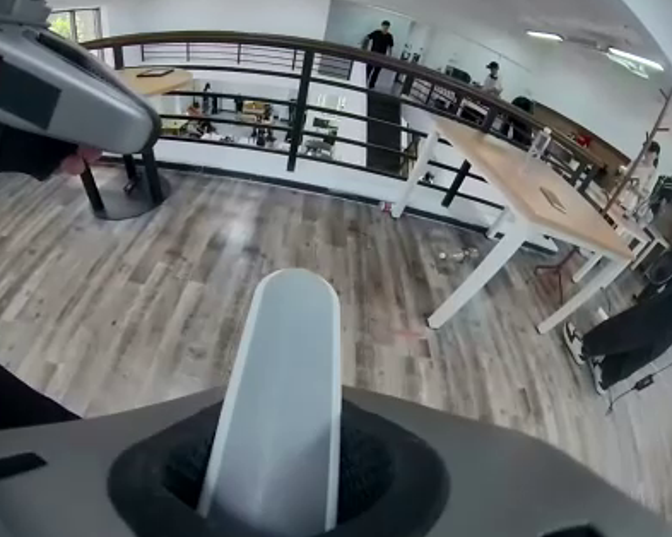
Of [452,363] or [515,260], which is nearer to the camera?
[452,363]

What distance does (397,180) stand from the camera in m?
2.115

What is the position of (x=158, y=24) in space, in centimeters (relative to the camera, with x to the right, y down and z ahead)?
(-388.0, -578.3, 366.3)

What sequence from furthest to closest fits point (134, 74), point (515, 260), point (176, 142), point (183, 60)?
point (183, 60), point (515, 260), point (176, 142), point (134, 74)

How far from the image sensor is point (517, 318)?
62.16 inches

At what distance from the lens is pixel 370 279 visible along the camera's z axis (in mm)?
1442

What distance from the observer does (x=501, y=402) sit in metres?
1.155

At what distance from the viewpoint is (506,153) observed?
1.337 m

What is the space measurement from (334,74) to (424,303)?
6525 mm

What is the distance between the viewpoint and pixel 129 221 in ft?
3.973

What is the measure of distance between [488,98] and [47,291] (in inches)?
110.90

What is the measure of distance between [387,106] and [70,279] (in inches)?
264.85

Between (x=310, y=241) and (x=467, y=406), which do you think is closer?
(x=467, y=406)

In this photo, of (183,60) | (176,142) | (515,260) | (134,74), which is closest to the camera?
(134,74)

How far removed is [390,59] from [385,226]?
42.33 inches

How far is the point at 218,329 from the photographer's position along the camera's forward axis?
1004 millimetres

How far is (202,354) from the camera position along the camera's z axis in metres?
0.913

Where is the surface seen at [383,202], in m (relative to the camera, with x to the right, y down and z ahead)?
(0.363, -0.485, 1.912)

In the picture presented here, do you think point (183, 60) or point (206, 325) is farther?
point (183, 60)

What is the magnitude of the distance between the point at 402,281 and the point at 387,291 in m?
0.147

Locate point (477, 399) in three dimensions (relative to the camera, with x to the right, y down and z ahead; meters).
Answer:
(0.688, 0.615, 1.137)

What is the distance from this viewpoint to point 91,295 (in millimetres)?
874

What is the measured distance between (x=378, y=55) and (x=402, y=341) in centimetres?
159.1
